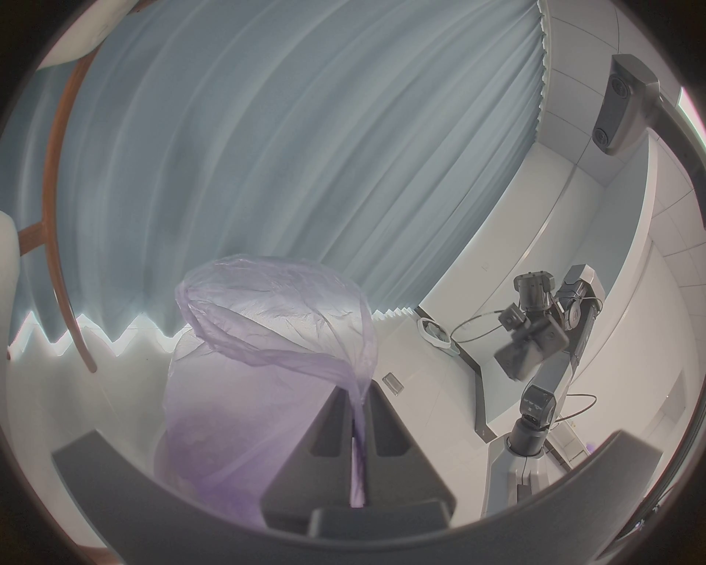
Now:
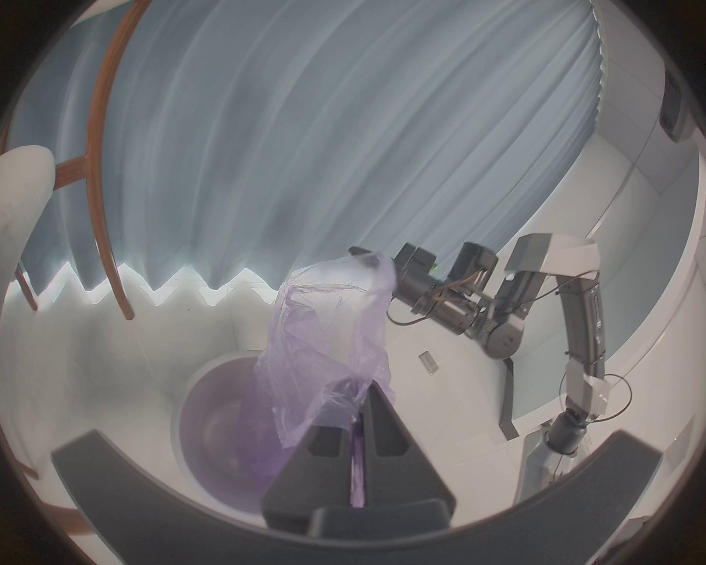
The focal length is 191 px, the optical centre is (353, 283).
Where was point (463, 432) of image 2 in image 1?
[438, 444]
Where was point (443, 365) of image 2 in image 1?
[408, 384]
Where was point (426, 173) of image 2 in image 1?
[365, 207]
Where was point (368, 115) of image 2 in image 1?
[304, 160]
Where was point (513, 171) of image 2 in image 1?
[452, 193]
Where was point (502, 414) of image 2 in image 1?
[476, 419]
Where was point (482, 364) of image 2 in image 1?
[448, 375]
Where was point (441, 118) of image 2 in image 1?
[375, 155]
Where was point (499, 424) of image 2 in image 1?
[475, 429]
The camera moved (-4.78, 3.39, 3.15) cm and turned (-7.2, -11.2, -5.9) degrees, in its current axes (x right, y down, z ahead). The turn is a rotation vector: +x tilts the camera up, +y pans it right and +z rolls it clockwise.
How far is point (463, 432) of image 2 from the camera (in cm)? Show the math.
Same point in image 1: (438, 444)
Lens distortion: too large to triangulate
Depth by eye: about 67.4 cm
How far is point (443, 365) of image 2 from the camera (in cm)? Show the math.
Same point in image 1: (408, 384)
Lens distortion: too large to triangulate
Depth by eye: about 100.0 cm
